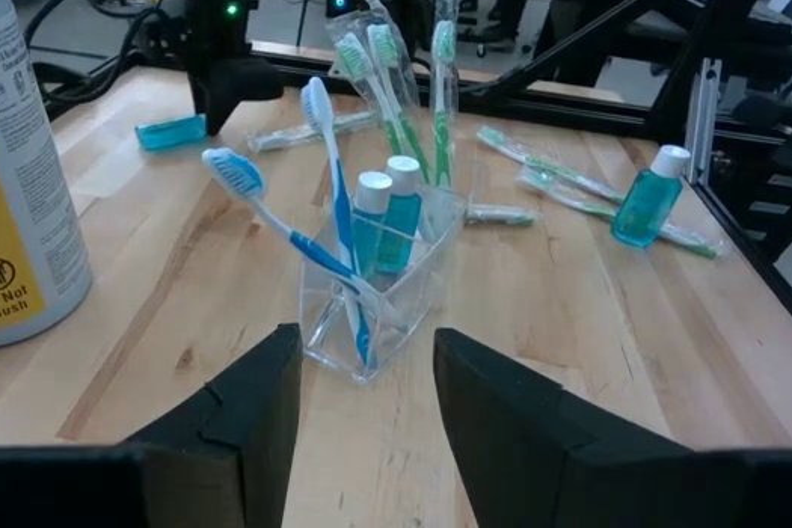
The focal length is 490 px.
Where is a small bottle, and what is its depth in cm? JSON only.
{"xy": [656, 189], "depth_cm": 41.6}
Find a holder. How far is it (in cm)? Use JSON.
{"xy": [328, 337], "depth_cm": 33.6}
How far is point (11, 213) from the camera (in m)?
0.267
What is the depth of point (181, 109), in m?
0.598
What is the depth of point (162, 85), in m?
0.651
